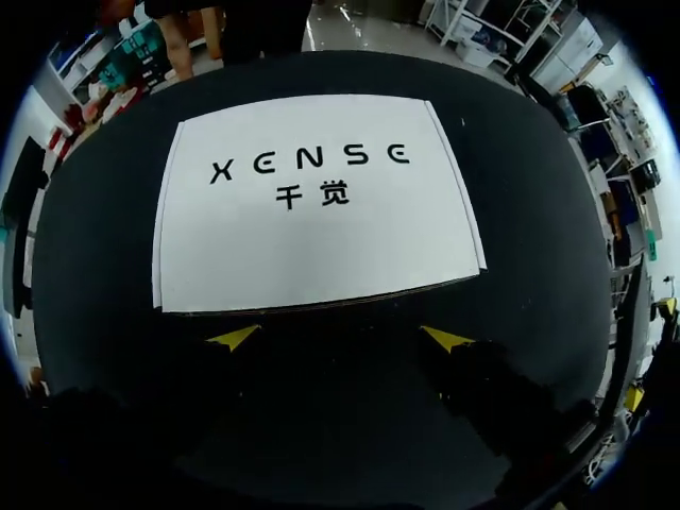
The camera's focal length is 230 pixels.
Less than 42 cm between the lens and the point at 347,56? Yes or no?
Answer:
yes
depth of the point at 250,120
Answer:
15.9 cm
Where along the depth axis is the point at 213,186, counting from the camera?
Answer:
14.4 cm
The point at 356,272 — depth?
Answer:
14.5 cm
how far away is the point at 526,330 from the camera in this shot
Answer:
15.1 cm
Guess how far the point at 476,317 is from the lens.
Answer:
14.9 cm
Give me the range from the camera to the point at 232,242.
Answer:
14.0 cm
